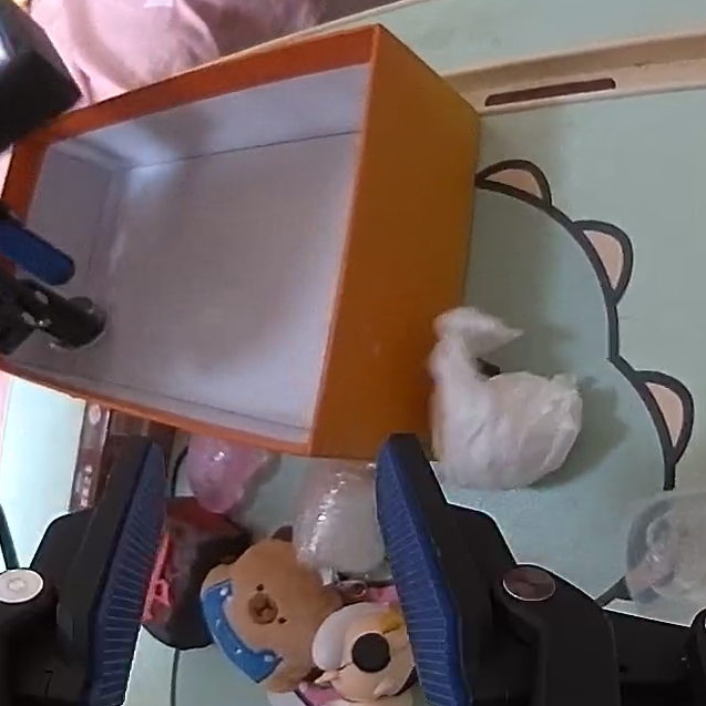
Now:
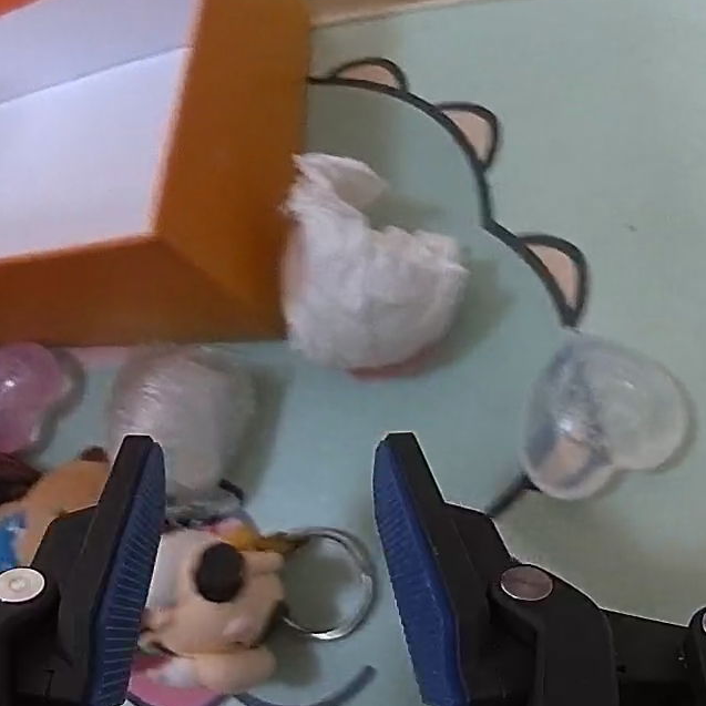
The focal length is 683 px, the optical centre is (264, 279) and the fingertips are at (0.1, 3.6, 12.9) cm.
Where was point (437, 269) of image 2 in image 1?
[558, 420]
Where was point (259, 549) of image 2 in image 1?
[406, 627]
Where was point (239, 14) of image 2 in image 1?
[393, 154]
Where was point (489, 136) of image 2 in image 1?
[622, 263]
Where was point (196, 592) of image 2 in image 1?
[353, 662]
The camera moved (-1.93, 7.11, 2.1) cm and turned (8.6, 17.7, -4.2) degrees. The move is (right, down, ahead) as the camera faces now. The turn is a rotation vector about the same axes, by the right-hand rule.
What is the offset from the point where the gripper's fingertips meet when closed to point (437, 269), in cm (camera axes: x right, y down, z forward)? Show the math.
Same point in image 1: (558, 420)
Lens distortion: large, but it has little effect on this depth
Without the rotation = (558, 420) rotated by (-8.6, -17.7, 4.2) degrees = (324, 529)
Shift in y = 529 − 269 = 260 px
Pixels from centre = 529 − 279 = 250 px
Depth = (focal length × move down − pixels from centre × move ahead) ÷ shift = (683 × 7.11 − 250 × 2.1) ÷ 260 = (4856.13 − 525) ÷ 260 = 4331.13 ÷ 260 = 16.7 cm
Right of the camera = (x − centre x) × depth ÷ focal length = (437 − 264) × 16.7 ÷ 683 = 4.2 cm
Down from the camera = (y − centre y) × depth ÷ focal length = (269 − 279) × 16.7 ÷ 683 = -0.2 cm
Offset = (right, down, depth) − fingertips = (4.2, -0.2, 16.7) − (0.1, 3.6, 12.9) = (4.1, -3.8, 3.8) cm
Would closing now pinch that exact spot? no
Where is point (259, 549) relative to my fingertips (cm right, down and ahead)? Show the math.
Same point in image 1: (406, 627)
Lens distortion: too large to triangulate
Estimated depth ≈ 14.8 cm
Right of the camera ≈ -0.1 cm
Down from the camera ≈ 6.2 cm
Offset = (right, down, depth) − fingertips = (-0.1, 6.2, 14.8) − (0.1, 3.6, 12.9) = (-0.2, 2.6, 1.9) cm
Would closing now pinch that exact spot? no
